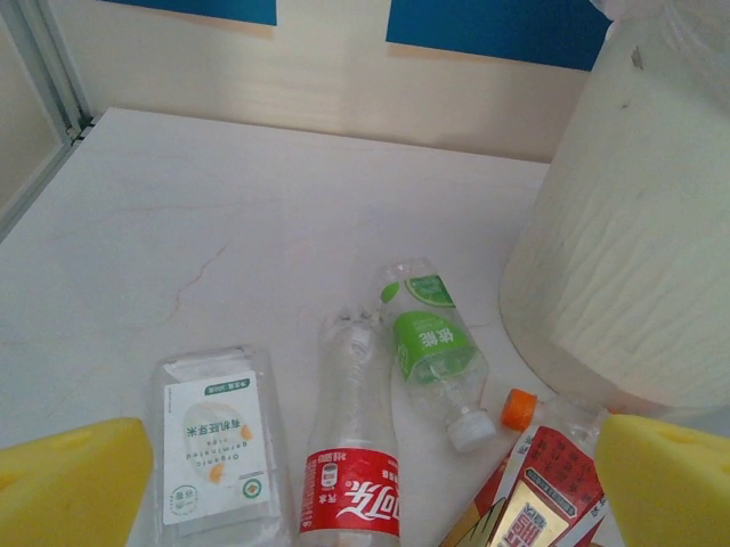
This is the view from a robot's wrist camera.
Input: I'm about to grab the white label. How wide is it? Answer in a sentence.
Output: To grasp the white label, the gripper must open about 6.0 centimeters.
